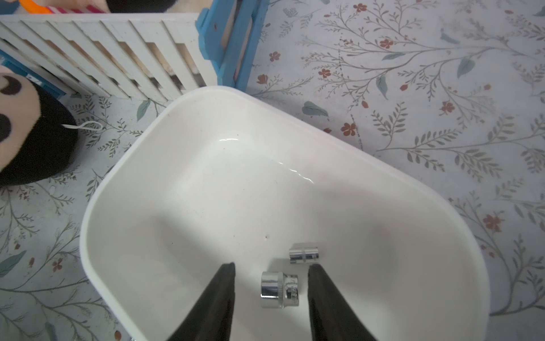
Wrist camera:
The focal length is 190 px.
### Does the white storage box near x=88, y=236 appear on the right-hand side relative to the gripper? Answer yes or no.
no

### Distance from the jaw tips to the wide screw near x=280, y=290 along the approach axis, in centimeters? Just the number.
4

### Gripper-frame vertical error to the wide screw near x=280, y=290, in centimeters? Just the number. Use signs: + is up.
-7

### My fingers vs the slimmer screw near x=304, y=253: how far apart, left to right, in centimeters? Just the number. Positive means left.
-3

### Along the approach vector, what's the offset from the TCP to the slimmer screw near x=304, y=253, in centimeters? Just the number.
6

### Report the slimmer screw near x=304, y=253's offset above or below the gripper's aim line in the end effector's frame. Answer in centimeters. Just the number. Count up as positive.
-5

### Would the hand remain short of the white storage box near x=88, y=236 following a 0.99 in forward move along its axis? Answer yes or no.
yes

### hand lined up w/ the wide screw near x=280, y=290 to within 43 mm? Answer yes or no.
no

